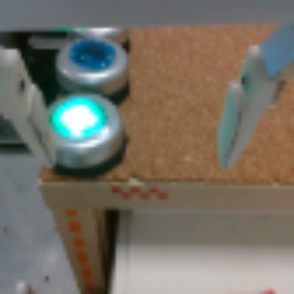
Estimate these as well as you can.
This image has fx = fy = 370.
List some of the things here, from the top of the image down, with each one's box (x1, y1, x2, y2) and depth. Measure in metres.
- round silver push light: [70, 28, 130, 46]; 0.396 m
- round silver push light: [56, 38, 130, 94]; 0.339 m
- round silver push light: [49, 94, 126, 168]; 0.292 m

